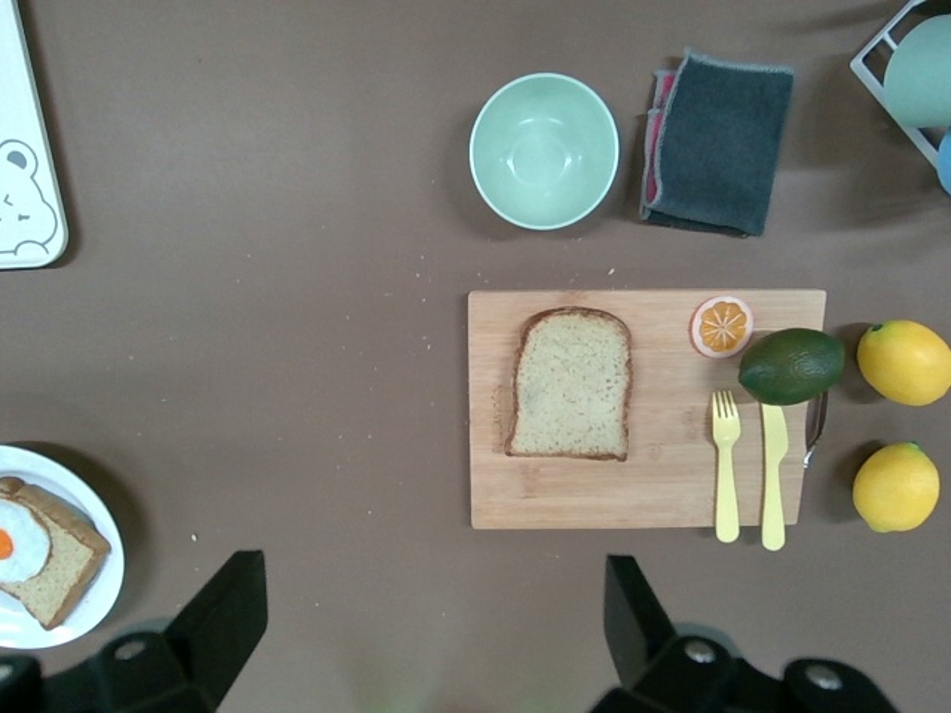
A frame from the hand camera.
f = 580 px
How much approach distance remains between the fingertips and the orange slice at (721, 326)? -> around 36.7 cm
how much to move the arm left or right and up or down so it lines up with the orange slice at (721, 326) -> right: 23.6 cm and up: 4.8 cm
